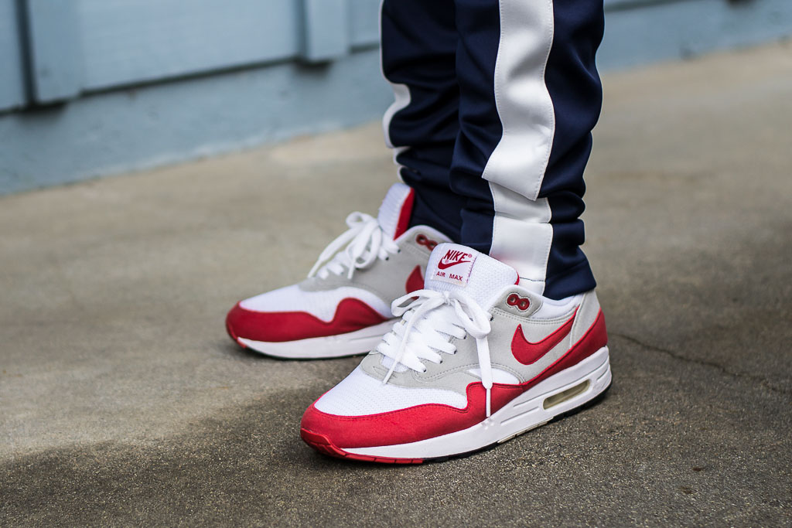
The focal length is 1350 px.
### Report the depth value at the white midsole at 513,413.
108.8cm.

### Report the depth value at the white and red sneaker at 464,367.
107.6cm.

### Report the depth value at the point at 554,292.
111.4cm.

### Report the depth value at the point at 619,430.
109.7cm.

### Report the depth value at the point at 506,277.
107.3cm.

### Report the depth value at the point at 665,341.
126.8cm.

